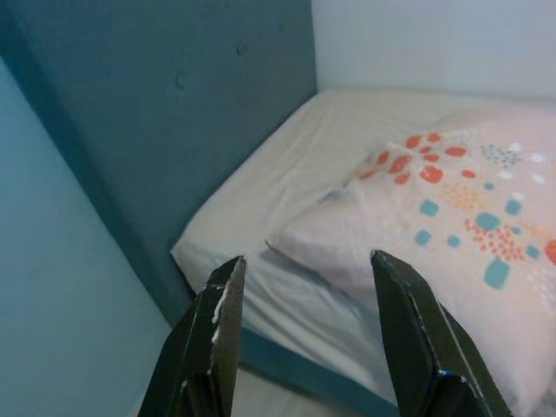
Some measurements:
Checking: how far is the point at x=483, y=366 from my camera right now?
The camera is 70 mm from the point at x=483, y=366.
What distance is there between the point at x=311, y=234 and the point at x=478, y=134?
approx 340 mm
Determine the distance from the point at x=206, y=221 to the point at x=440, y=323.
Close to 682 mm.
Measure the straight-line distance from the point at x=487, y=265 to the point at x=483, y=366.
Around 407 mm, point to point.
